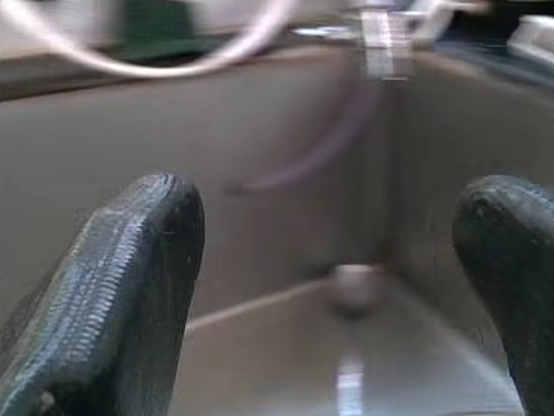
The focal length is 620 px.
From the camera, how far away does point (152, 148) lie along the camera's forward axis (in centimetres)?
43.5

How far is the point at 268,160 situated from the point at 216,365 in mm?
165

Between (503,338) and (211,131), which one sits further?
(211,131)

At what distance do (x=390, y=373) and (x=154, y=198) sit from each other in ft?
1.39

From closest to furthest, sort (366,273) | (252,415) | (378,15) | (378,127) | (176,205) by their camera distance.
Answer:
(176,205) → (378,15) → (252,415) → (378,127) → (366,273)

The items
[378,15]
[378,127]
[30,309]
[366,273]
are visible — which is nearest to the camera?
[30,309]

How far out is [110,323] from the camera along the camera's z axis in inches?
2.46

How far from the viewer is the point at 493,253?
93mm

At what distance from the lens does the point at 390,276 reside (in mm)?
549

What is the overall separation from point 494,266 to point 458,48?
1.217ft

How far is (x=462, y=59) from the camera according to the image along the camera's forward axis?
41.4cm

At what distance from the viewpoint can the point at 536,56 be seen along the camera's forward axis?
38.5 cm

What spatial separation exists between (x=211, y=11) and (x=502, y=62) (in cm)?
22.1

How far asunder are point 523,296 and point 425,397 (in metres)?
0.40

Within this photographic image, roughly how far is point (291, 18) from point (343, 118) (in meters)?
0.09

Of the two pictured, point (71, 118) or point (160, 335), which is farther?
point (71, 118)

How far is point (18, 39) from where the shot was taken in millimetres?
396

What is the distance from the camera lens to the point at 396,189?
51.0 centimetres

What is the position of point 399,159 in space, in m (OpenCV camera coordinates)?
(0.100, -0.041, 0.495)

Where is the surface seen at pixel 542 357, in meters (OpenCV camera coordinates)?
(0.033, 0.019, 0.077)

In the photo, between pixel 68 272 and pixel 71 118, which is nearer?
pixel 68 272

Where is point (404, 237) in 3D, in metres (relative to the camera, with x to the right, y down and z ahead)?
(0.107, 0.024, 0.515)

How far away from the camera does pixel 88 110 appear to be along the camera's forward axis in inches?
15.84
